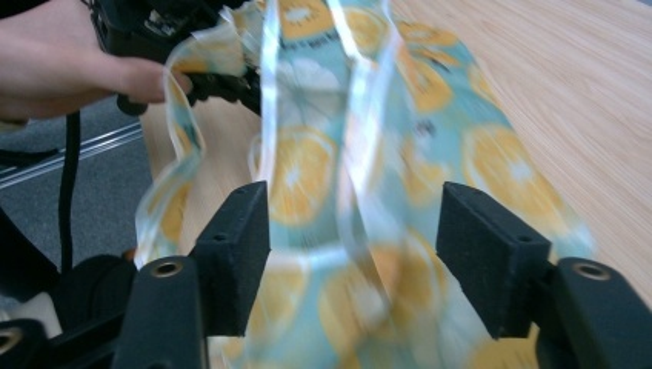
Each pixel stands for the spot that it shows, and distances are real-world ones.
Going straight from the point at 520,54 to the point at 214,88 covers 33.3 cm.
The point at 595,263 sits 6.7 cm from the camera.
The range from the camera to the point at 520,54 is 36.8 cm.
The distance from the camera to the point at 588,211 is 25.1 cm.
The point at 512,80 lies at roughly 34.3 cm from the camera.
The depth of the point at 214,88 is 23.2 cm.
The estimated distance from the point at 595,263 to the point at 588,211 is 23.4 cm.
